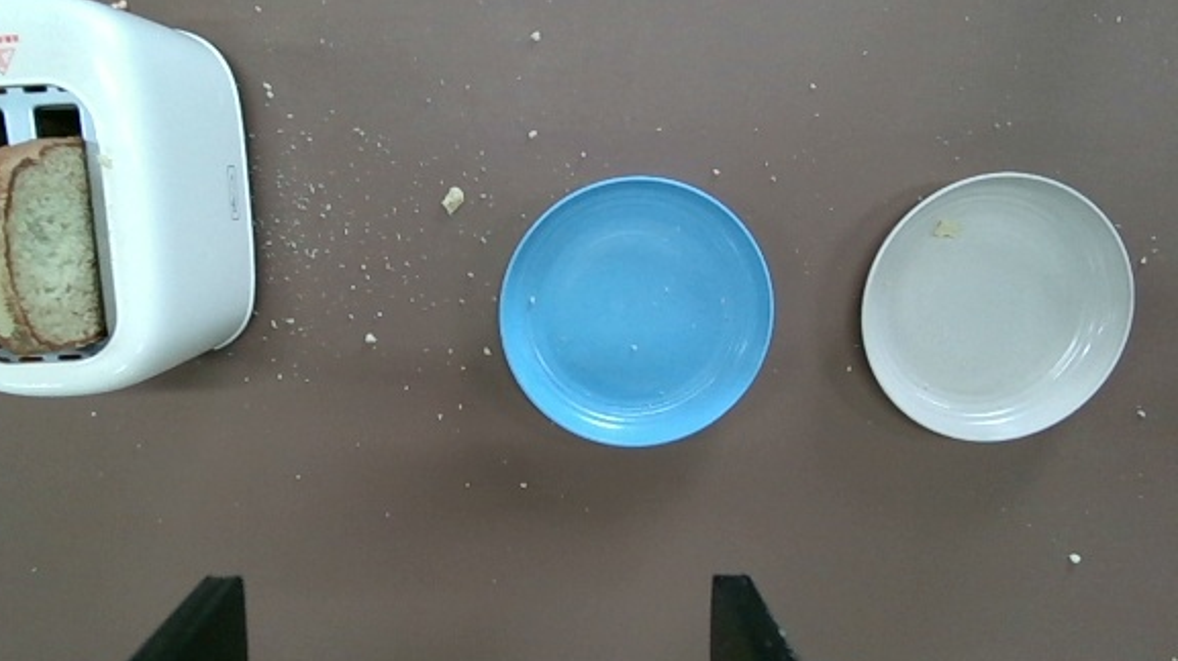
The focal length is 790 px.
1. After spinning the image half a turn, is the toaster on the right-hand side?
yes
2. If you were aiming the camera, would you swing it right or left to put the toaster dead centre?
left
